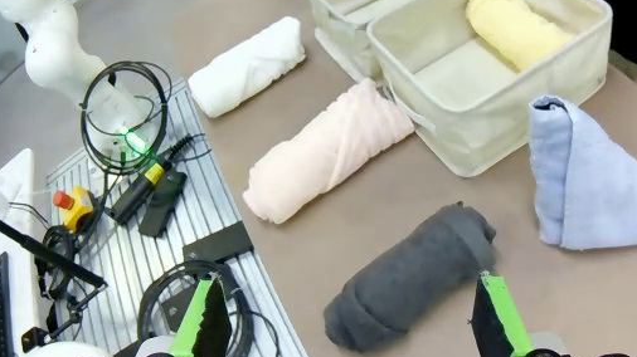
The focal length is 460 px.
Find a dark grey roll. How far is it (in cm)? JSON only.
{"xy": [446, 253], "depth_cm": 46.3}
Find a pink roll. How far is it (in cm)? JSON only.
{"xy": [361, 123], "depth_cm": 60.5}
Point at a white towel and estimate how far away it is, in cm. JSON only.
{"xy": [256, 62], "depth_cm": 74.6}
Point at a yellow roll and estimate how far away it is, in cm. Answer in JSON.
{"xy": [521, 35], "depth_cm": 60.3}
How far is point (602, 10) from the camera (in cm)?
52.2
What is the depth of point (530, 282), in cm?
48.7
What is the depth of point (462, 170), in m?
0.577
